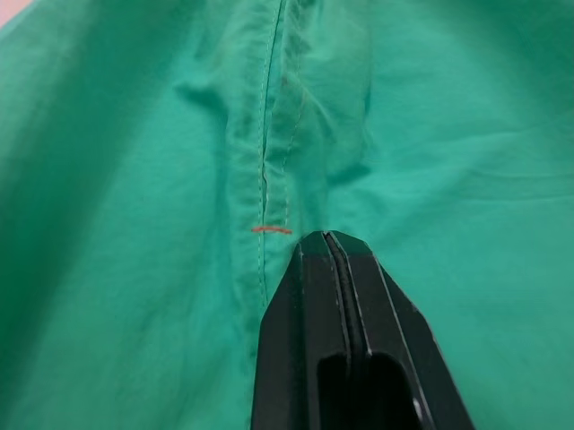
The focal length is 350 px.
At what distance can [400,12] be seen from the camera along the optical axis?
0.434 ft

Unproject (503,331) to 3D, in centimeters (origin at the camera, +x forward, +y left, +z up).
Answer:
(8.8, -5.4, -2.9)

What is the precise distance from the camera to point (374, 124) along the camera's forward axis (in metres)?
0.116

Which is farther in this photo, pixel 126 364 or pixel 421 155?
pixel 421 155

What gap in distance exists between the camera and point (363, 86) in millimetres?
119

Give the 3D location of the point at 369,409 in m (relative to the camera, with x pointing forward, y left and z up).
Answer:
(0.061, -0.014, -0.034)

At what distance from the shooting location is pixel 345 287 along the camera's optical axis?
6.7 centimetres

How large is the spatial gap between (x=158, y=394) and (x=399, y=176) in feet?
0.286

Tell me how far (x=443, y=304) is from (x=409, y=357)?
1.69 inches

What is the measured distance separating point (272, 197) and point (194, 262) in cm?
2.7

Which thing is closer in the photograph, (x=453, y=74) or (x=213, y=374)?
(x=213, y=374)

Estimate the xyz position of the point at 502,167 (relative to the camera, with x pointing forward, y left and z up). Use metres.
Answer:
(0.106, -0.065, 0.014)

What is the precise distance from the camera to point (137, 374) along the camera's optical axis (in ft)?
0.259

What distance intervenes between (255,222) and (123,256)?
0.035 meters

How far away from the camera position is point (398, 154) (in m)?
0.112

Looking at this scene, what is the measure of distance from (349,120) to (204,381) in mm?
84

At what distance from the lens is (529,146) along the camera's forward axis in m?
0.109

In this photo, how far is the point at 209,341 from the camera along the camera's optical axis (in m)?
0.083

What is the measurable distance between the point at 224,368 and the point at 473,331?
0.205ft

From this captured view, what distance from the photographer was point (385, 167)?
11.0 centimetres
